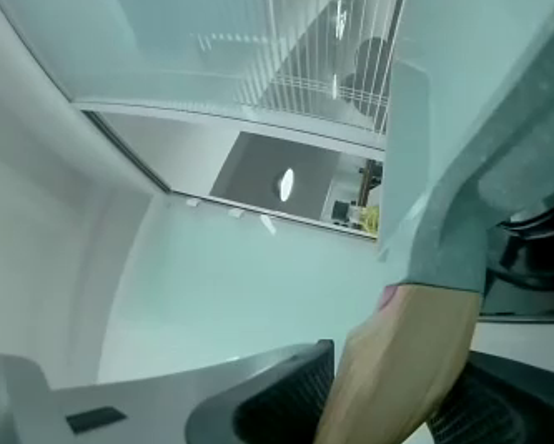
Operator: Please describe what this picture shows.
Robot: A close view from a gripper shows its dark jaws around a wooden piece attached to a grey-green part, with a pale green surface and a glossy, reflective panel beyond.
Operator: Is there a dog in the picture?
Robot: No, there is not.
Operator: Measure the point at pixel column 390, row 403 to the spot at column 408, row 306, straight line. A rough figure will do. Write numbers in words.
Robot: thirty-four millimetres
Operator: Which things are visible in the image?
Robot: Gripper jaws, a wooden-handled tool, a pale green surface, a reflective panel
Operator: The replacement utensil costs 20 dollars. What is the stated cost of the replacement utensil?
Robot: 20 dollars
Operator: At what distance from the camera does the spot at column 408, row 306 appear? A rough figure will do. Write numbers in words.
Robot: sixty-three millimetres
